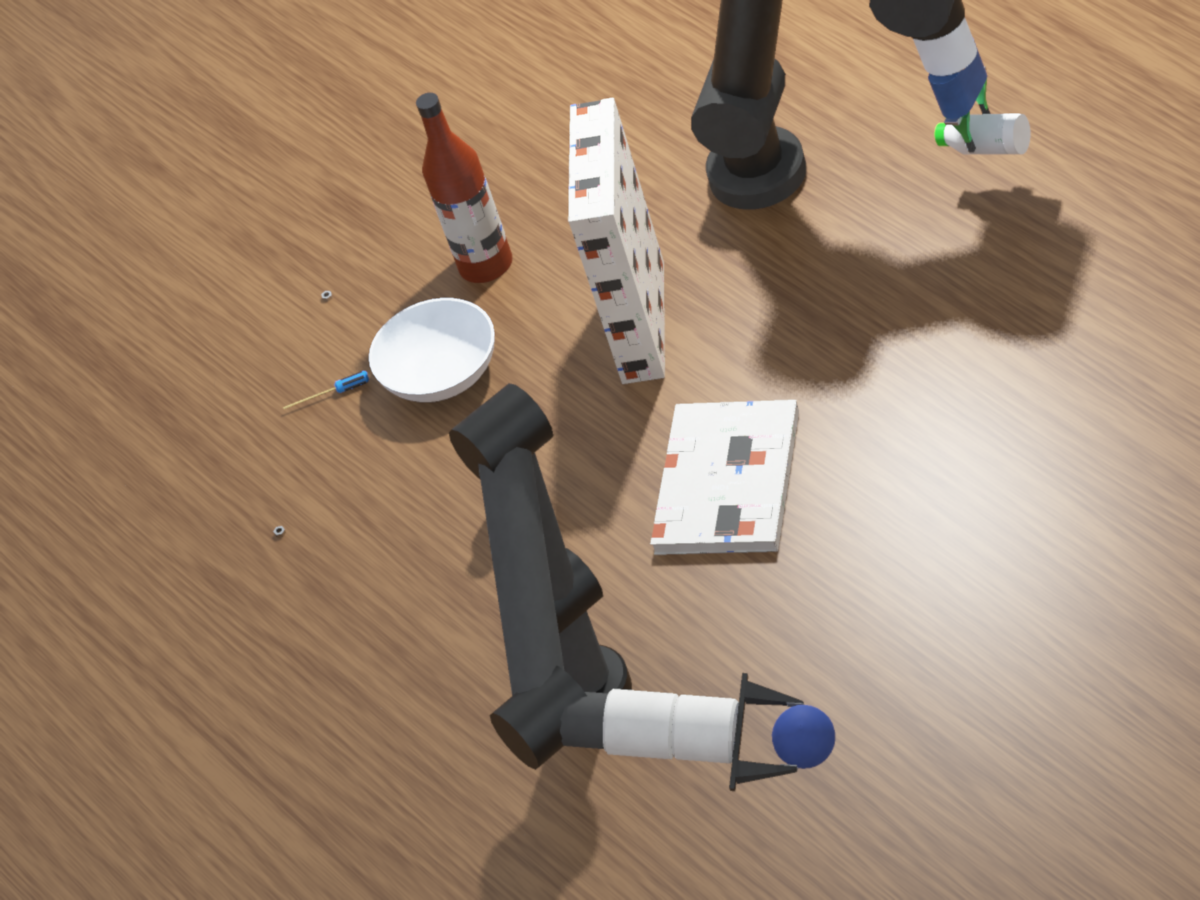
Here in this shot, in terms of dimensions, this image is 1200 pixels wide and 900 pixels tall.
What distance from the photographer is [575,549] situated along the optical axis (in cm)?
421.9

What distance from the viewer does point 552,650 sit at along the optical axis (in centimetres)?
361.4

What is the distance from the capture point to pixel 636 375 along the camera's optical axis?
4373mm

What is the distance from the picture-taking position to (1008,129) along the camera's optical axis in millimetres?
4350

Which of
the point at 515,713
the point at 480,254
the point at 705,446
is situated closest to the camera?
the point at 515,713

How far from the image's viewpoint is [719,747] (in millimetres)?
3554

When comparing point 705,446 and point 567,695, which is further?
point 705,446

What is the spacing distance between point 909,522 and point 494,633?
1.712 feet

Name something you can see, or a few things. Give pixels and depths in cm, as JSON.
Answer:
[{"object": "screwdriver", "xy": [342, 385], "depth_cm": 448.0}, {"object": "box", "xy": [616, 240], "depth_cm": 419.2}]

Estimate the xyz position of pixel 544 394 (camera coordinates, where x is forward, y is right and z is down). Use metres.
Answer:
(4.406, -0.072, -0.072)

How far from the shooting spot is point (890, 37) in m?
4.705

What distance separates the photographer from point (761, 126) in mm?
4426

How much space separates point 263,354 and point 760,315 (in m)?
0.679

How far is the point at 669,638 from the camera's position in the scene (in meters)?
4.092

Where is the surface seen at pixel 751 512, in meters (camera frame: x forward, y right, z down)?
(4.166, 0.185, 0.076)

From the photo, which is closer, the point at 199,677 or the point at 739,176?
the point at 199,677

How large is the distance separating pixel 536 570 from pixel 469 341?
0.899 metres

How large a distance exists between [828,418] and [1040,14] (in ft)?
2.475
